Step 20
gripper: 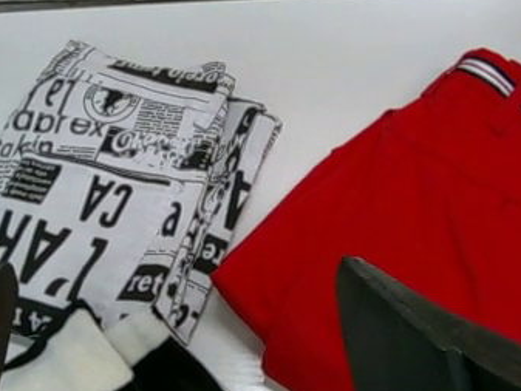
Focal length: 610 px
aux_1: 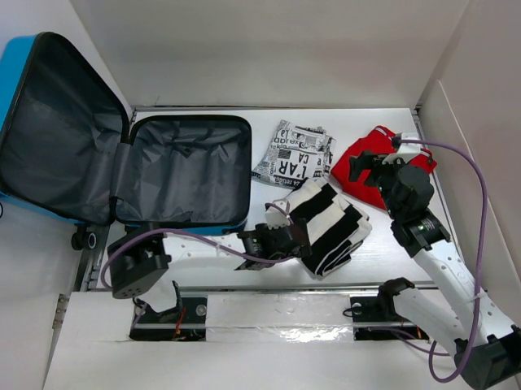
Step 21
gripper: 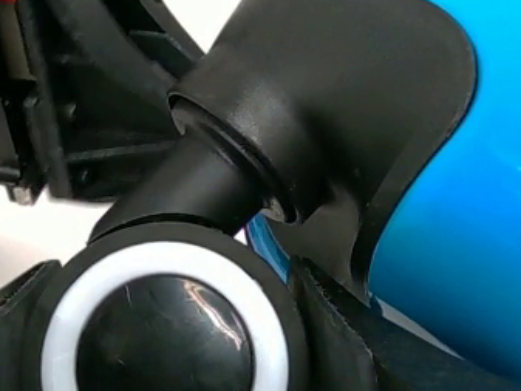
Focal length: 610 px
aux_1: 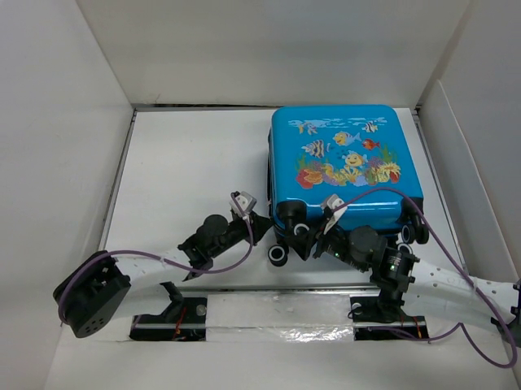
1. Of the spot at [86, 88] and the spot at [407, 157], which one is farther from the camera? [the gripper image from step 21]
spot at [86, 88]
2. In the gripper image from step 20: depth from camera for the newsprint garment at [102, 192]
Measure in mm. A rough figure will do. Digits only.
466
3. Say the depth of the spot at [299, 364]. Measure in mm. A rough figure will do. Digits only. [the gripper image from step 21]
111
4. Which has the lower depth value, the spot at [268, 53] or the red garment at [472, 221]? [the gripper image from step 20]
red garment at [472, 221]
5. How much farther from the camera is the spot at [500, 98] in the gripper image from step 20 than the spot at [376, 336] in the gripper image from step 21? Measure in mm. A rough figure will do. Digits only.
370
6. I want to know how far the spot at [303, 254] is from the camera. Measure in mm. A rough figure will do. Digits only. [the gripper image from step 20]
415
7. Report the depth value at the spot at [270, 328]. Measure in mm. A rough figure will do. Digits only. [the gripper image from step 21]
111
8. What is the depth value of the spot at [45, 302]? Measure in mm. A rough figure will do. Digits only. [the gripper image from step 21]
111
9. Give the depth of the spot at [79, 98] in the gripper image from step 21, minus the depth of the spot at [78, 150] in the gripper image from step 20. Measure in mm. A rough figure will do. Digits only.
-281
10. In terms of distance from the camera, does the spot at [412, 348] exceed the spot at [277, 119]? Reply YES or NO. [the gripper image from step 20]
NO.
